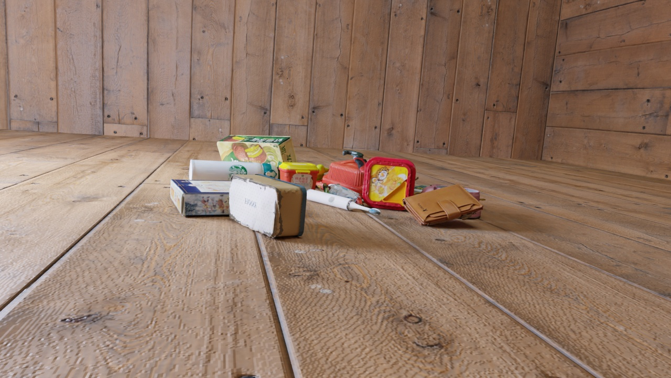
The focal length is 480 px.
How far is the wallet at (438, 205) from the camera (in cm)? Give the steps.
Opposite edges: (411, 213), (475, 198)
True span across the line of sight: about 13.5 cm
Span in pixels = sqrt((475 - 411)^2 + (213 - 198)^2) = 66 px
Distance from the camera = focal length * true span / span in pixels = 480 * 13.5 / 66 = 98.2 cm
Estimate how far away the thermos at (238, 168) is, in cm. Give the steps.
Opposite edges: (189, 169), (277, 172)
True span across the line of sight: about 23.0 cm
Span in pixels = sqrt((277 - 189)^2 + (172 - 169)^2) = 88 px
Distance from the camera = focal length * true span / span in pixels = 480 * 23.0 / 88 = 125.5 cm
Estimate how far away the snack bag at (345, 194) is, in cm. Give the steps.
Opposite edges: (323, 184), (361, 198)
True span across the line of sight: about 9.4 cm
Span in pixels = sqrt((361 - 323)^2 + (198 - 184)^2) = 40 px
Distance from the camera = focal length * true span / span in pixels = 480 * 9.4 / 40 = 112.8 cm
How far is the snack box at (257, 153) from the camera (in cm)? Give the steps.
Opposite edges: (219, 155), (296, 157)
True span across the line of sight: about 21.8 cm
Span in pixels = sqrt((296 - 219)^2 + (157 - 155)^2) = 77 px
Distance from the camera = focal length * true span / span in pixels = 480 * 21.8 / 77 = 135.9 cm
